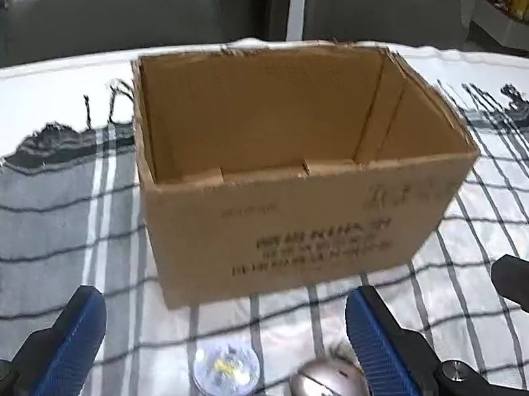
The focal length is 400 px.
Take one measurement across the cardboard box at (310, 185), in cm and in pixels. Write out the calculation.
Actual span ~ 19.9 cm
Edge pixels: (289, 47), (326, 280)
Span in the image = sqrt((326 - 289)**2 + (280 - 47)**2) = 236 px
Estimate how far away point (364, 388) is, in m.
0.26
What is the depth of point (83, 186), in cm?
40.8
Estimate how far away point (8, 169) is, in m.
0.41
